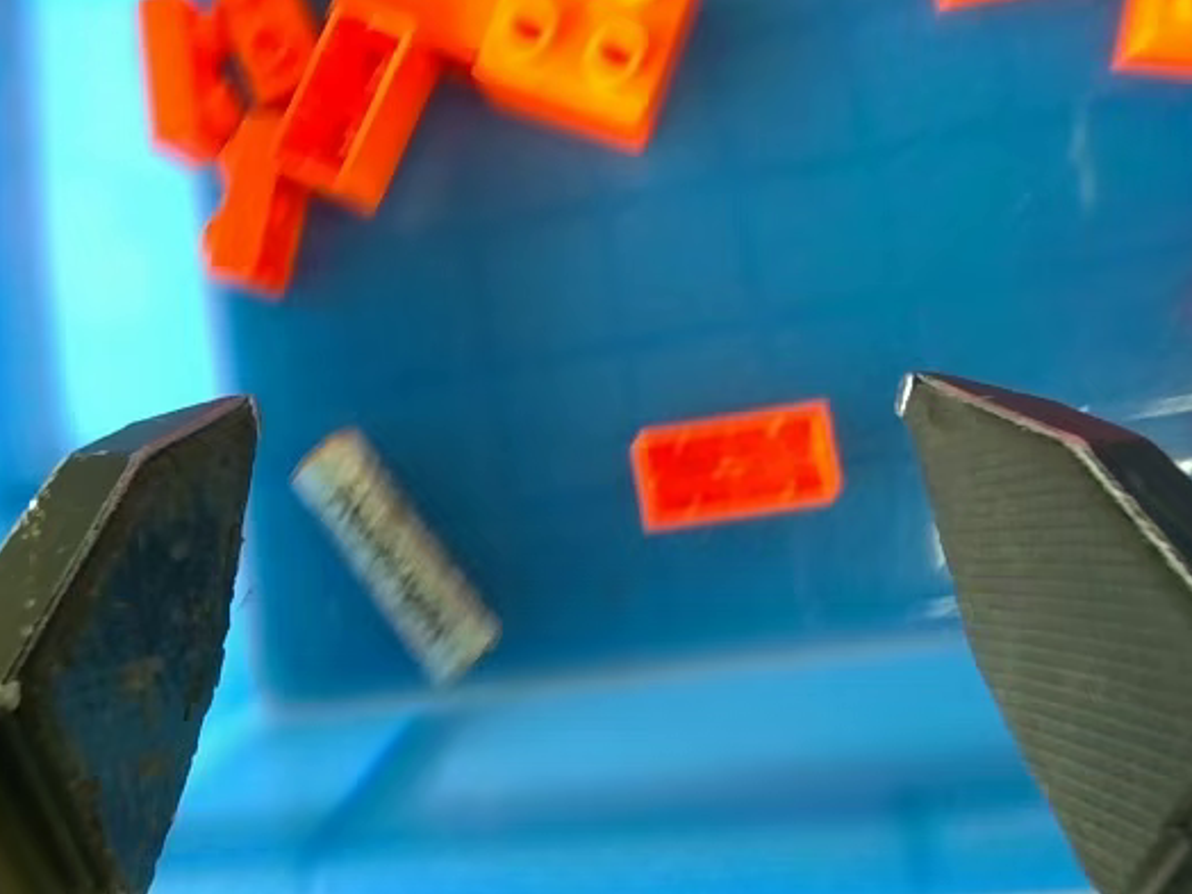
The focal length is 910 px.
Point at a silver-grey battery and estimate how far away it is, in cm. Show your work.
Pixel: (344, 483)
Endpoints: (316, 446), (474, 663)
Size in the image = √((474 - 316)² + (663 - 446)²) = 268 px
True size ≈ 4.7 cm
Distance = focal length × true size / size in the image = 910 × 4.7 / 268 = 16.0 cm
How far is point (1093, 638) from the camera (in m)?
0.068
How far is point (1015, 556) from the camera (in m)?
0.079
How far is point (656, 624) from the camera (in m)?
0.152
